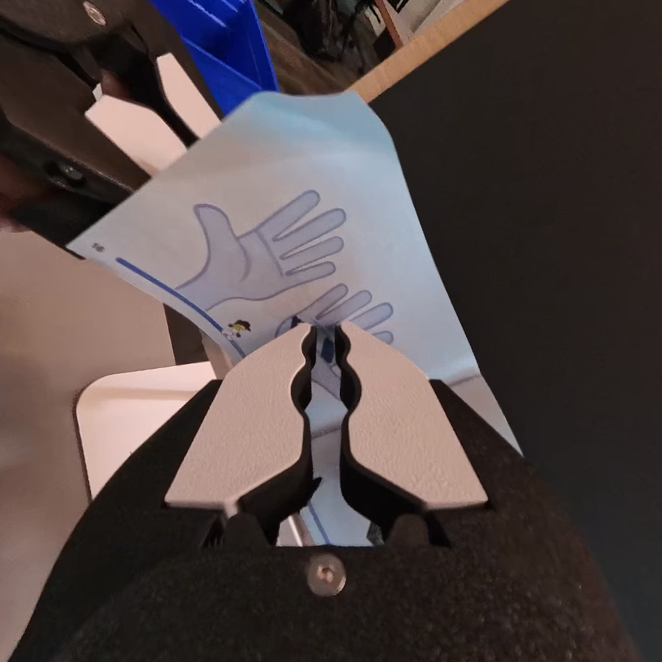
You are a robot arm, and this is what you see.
depth of the spot at pixel (232, 20)
(Unit: cm) 53.4 cm
what depth is the spot at pixel (418, 186) at
(Unit: cm) 15.0 cm
Depth reading at the spot at pixel (658, 640), in cm? 11.7 cm
The spot at pixel (454, 95) is how far from the camera, in cm? 14.8 cm
Taking depth into account, what's the distance between the spot at pixel (232, 20) and the spot at pixel (658, 640), in cm? 78.3 cm
Compare the spot at pixel (111, 189) with the spot at pixel (620, 172): which one is closer to the camera? The spot at pixel (111, 189)
